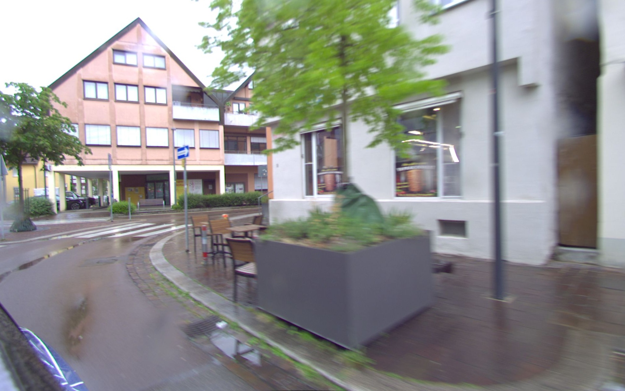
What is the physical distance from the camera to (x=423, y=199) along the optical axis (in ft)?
21.7

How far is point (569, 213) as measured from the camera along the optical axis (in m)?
5.55

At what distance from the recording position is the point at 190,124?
88.4 feet

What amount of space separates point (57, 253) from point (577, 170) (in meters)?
11.5

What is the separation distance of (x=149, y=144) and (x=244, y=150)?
30.7ft

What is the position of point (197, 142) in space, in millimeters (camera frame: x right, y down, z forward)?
(-9210, -4196, 27090)

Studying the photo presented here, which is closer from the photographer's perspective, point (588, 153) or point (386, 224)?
point (386, 224)

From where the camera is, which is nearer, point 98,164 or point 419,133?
point 419,133

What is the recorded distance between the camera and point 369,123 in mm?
7605

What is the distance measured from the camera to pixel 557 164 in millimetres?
5576

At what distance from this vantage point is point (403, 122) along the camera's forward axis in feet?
15.1

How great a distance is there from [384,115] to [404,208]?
1.47 m

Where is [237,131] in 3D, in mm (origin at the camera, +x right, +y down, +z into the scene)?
(-6721, -5917, 31252)

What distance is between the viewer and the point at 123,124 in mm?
24945

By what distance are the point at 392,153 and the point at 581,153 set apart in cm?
325

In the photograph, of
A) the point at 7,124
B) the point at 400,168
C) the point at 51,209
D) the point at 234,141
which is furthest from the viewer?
the point at 234,141

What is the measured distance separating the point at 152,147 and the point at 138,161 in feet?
4.83

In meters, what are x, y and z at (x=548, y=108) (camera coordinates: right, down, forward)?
(3.97, -1.38, 5.36)

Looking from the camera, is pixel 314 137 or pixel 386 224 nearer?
pixel 386 224

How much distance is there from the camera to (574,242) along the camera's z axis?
5867 mm

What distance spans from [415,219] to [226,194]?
25222mm

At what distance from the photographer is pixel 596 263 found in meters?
5.01

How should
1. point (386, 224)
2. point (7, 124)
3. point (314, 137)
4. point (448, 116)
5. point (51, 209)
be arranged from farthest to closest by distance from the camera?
1. point (51, 209)
2. point (7, 124)
3. point (314, 137)
4. point (448, 116)
5. point (386, 224)
